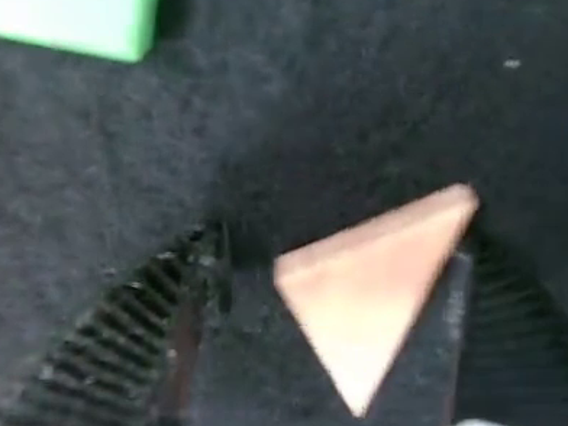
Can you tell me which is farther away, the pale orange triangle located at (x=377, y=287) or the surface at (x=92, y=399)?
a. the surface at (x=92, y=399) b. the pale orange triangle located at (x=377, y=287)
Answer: b
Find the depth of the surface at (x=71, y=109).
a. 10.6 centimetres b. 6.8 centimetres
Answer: a
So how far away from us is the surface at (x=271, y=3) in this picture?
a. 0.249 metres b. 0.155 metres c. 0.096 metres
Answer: c
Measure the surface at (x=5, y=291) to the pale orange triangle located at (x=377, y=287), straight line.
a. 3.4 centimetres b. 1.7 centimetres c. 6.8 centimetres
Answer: c
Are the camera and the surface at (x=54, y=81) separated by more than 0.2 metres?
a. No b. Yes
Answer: a
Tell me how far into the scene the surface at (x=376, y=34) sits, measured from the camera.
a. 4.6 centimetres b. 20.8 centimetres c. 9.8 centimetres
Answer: c
